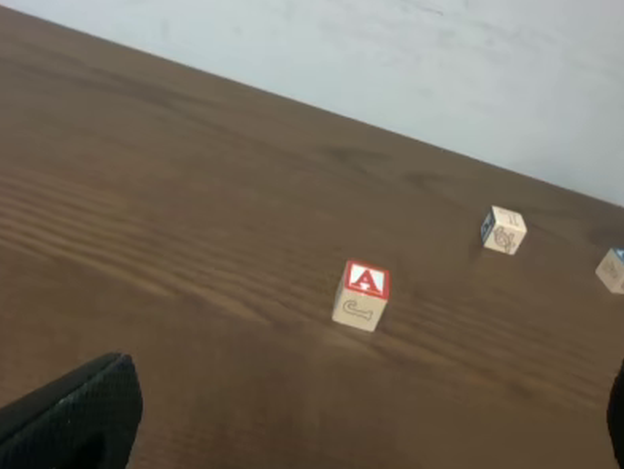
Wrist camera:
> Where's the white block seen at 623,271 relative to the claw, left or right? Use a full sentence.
To grasp the white block seen at 623,271, the jaws have to slide right.
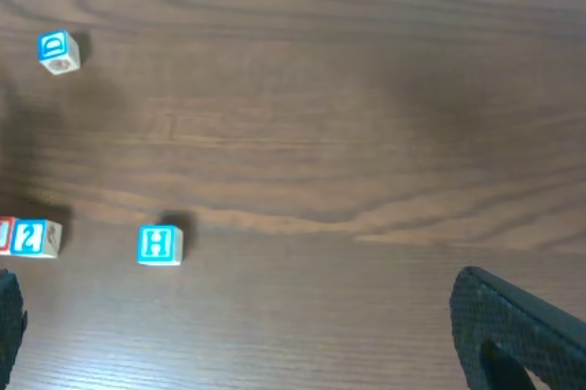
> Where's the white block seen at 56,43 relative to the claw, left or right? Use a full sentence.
To grasp the white block seen at 56,43, the jaws have to slide left.
